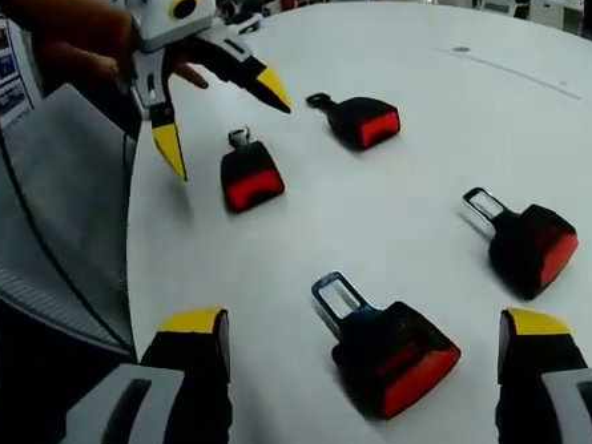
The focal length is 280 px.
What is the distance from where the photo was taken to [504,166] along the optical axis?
20.0 centimetres

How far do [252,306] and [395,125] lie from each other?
211 mm

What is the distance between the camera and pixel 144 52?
0.196m

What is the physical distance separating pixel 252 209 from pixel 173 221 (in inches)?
3.68

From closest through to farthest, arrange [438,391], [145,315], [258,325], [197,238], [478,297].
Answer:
[438,391] → [478,297] → [258,325] → [145,315] → [197,238]

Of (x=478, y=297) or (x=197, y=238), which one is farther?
(x=197, y=238)

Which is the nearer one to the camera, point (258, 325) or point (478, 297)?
point (478, 297)

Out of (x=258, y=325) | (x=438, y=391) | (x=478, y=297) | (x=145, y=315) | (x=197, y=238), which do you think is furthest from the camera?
(x=197, y=238)

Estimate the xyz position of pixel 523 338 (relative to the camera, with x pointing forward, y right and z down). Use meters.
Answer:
(0.068, 0.075, 0.045)

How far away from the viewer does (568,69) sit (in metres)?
0.295

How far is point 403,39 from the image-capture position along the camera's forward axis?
0.513 m

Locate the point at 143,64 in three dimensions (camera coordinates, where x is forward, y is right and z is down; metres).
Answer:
(0.200, -0.149, -0.134)

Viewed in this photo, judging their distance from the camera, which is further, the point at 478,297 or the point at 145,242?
the point at 145,242

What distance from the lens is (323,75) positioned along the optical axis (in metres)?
0.438

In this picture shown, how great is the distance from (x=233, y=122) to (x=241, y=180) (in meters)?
0.202

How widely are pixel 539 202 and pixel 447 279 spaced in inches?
4.37

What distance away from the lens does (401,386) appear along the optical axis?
0.344 ft

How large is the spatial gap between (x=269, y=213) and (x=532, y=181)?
9.33 inches

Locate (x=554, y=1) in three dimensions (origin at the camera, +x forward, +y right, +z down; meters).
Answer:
(1.147, 2.367, -2.102)

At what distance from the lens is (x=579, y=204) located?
0.479 ft

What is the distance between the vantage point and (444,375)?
0.358 feet

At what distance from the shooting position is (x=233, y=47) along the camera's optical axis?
0.739 feet

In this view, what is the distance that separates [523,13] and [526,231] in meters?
3.162
